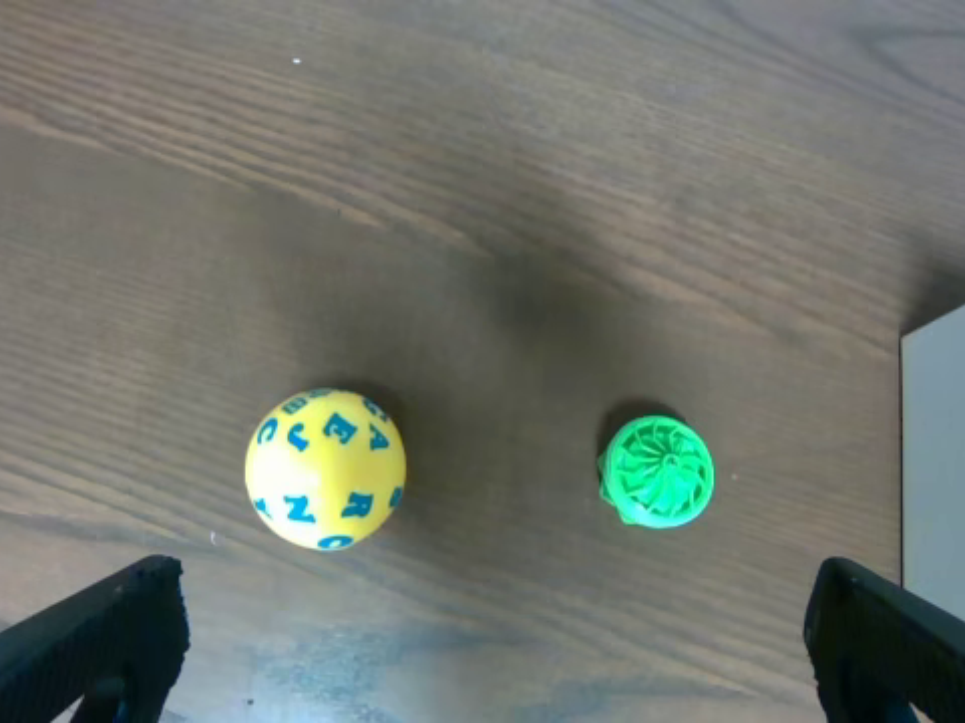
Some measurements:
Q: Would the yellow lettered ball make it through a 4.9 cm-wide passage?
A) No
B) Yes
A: A
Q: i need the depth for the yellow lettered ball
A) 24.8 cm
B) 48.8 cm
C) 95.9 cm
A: A
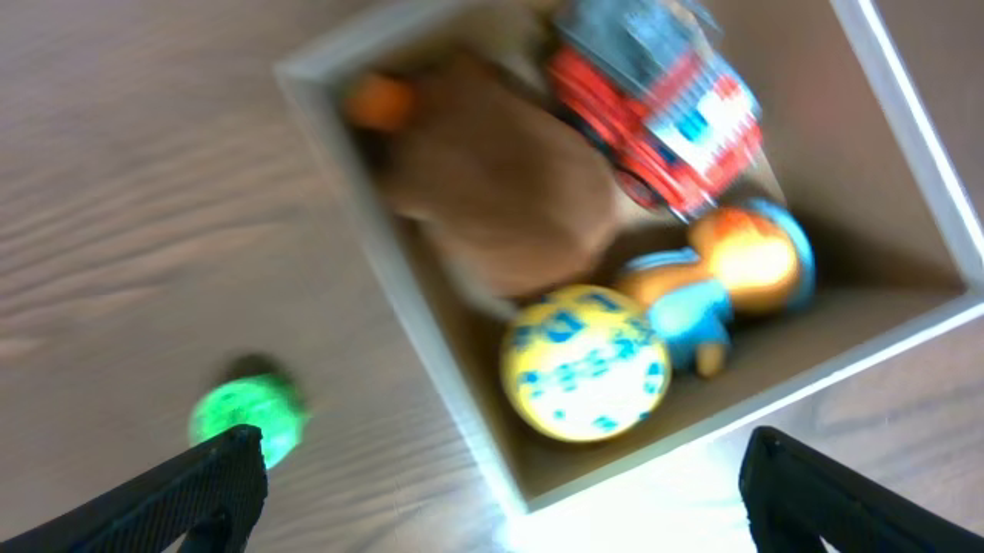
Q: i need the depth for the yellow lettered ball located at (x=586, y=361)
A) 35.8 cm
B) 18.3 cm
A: B
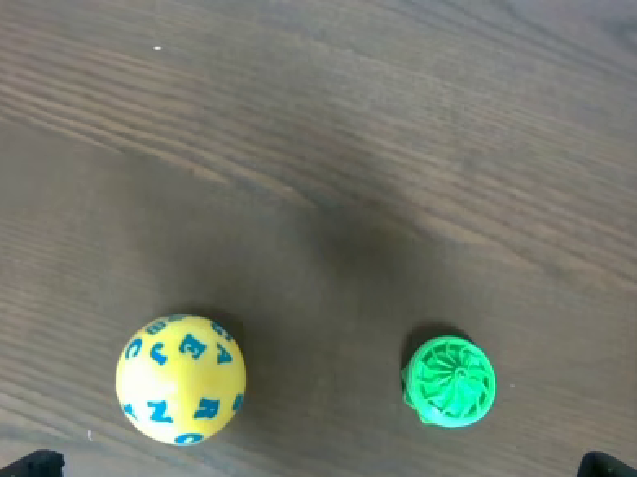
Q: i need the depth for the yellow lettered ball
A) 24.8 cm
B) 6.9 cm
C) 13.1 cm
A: A
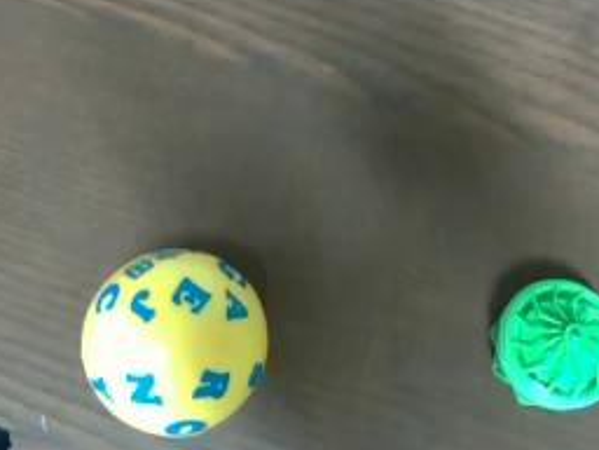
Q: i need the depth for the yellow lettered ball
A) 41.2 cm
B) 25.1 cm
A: B
